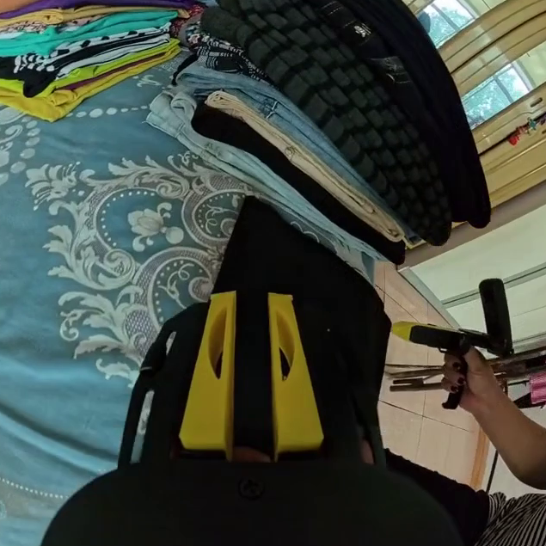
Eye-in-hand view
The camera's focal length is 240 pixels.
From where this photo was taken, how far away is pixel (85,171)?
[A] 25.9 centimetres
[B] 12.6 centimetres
[A] 25.9 centimetres

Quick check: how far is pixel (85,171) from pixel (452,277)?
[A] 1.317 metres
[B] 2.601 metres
[B] 2.601 metres

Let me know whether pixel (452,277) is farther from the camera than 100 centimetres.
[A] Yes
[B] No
[A] Yes

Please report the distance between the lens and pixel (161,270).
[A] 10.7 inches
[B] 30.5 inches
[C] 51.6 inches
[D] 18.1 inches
[A] 10.7 inches

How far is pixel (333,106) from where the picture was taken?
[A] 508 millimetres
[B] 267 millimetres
[B] 267 millimetres

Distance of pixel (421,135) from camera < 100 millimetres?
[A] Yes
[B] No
[B] No

